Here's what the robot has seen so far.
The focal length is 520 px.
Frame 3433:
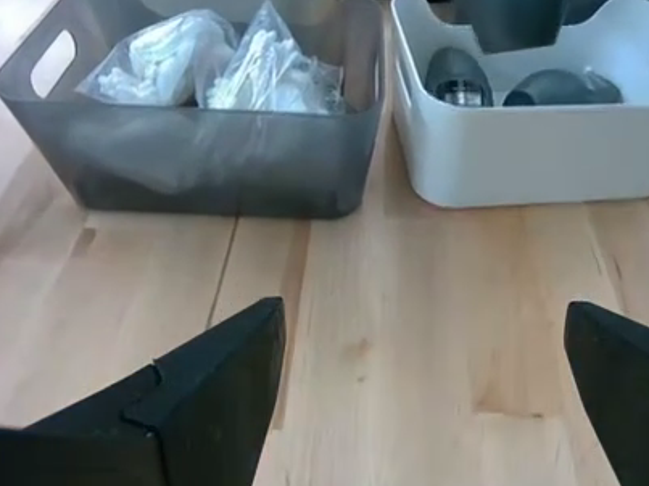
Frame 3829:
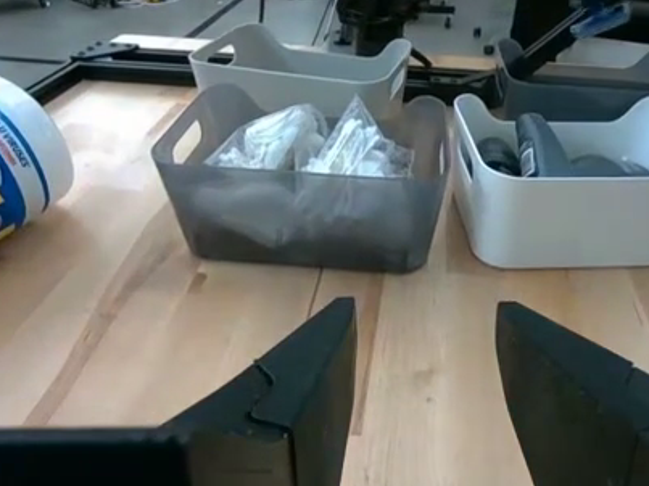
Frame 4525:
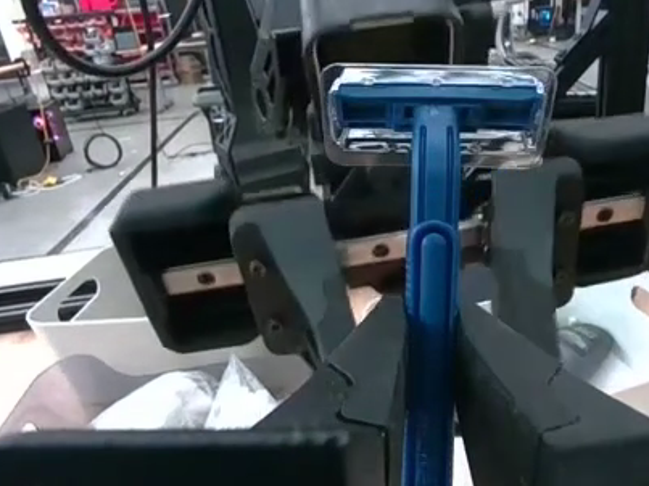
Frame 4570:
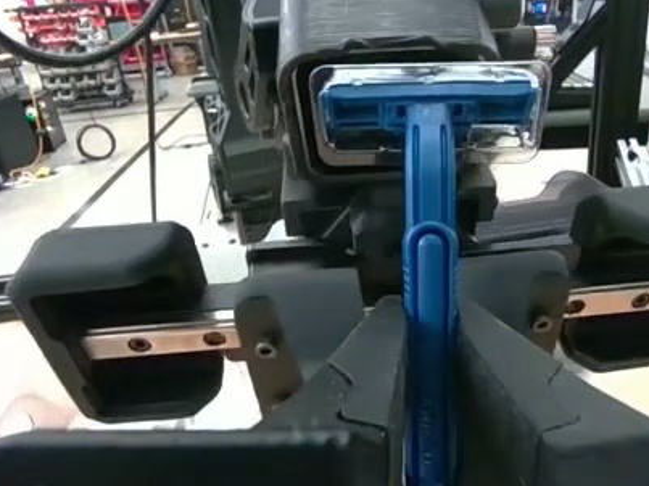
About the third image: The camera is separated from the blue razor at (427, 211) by 3.7 inches.
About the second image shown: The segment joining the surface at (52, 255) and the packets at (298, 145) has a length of 7.6 inches.
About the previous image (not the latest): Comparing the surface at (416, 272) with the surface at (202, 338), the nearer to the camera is the surface at (416, 272).
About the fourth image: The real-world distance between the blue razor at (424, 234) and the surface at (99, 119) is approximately 206.0 inches.
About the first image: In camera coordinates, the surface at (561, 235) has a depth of 12.2 inches.
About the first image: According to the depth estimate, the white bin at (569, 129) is 10.7 inches from the camera.
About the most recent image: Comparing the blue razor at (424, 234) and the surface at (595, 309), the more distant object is the surface at (595, 309).
